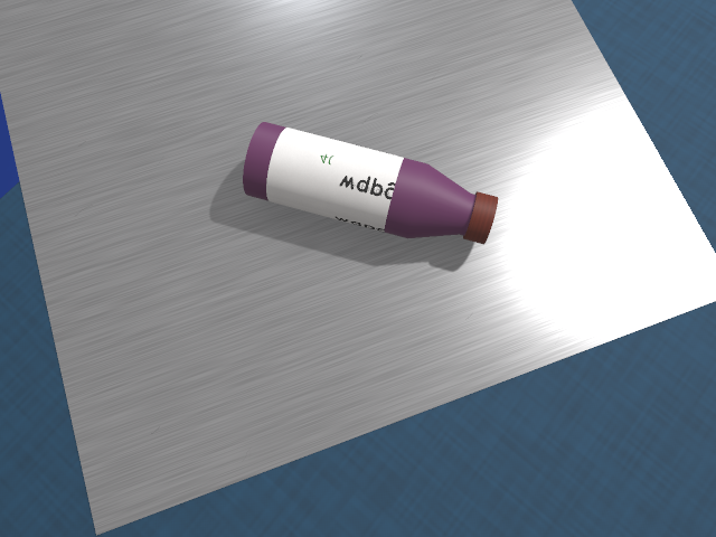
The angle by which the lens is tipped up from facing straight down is 17 degrees.
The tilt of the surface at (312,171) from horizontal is 21 degrees.
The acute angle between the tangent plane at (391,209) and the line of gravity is 44 degrees.
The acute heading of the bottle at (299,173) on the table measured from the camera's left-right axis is 16 degrees.
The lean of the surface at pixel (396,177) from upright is 87 degrees.
